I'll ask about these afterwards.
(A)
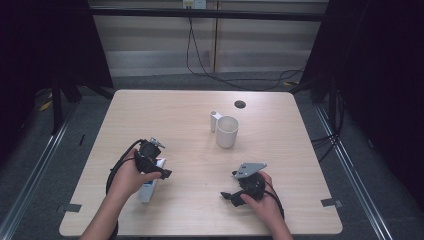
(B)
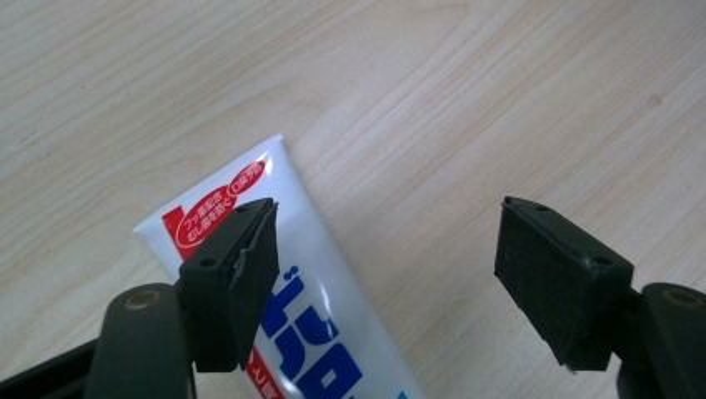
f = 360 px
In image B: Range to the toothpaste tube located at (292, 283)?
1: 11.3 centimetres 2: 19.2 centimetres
1: 11.3 centimetres
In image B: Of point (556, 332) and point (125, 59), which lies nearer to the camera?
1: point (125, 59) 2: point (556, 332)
2: point (556, 332)
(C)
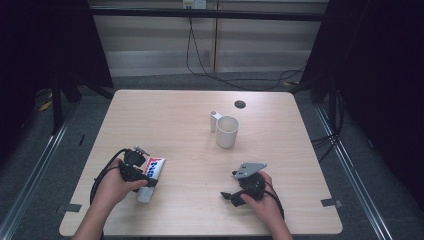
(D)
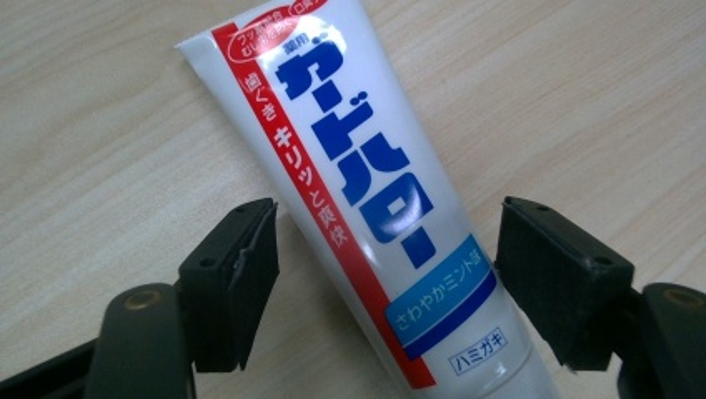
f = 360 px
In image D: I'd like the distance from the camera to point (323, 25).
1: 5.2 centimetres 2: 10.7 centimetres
2: 10.7 centimetres
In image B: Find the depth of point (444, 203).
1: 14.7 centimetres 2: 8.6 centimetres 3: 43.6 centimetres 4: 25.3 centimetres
1: 14.7 centimetres
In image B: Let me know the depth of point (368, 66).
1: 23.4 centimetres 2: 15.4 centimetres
2: 15.4 centimetres
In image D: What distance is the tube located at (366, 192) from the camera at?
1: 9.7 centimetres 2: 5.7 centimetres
1: 9.7 centimetres
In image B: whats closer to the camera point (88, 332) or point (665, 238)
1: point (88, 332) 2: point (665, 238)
1: point (88, 332)
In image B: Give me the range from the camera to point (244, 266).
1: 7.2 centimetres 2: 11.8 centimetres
1: 7.2 centimetres
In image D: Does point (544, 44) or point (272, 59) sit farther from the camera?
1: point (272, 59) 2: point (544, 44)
2: point (544, 44)
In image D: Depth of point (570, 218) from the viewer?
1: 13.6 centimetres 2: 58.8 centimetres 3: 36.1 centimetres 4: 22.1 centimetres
1: 13.6 centimetres
